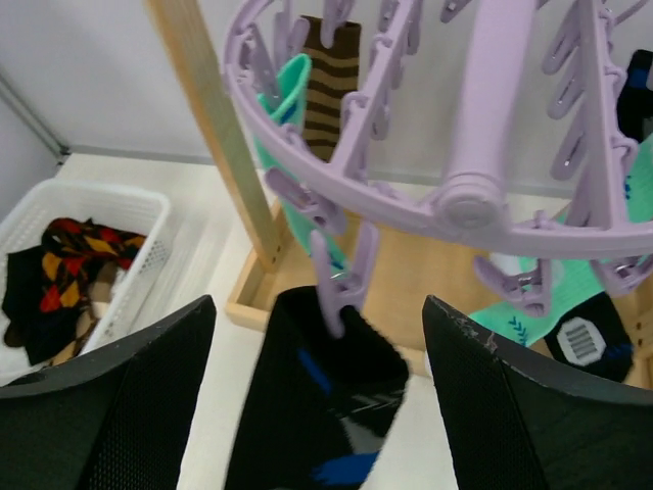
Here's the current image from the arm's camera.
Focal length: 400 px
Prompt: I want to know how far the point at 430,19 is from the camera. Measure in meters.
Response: 0.507 meters.

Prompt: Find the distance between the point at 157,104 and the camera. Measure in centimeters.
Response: 73.4 centimeters.

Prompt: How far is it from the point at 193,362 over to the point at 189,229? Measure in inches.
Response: 24.6 inches.

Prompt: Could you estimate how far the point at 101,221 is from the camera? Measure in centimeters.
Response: 70.1 centimeters.

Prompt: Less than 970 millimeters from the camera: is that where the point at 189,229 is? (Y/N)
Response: Y.

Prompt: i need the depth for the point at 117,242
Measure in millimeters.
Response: 634 millimeters.

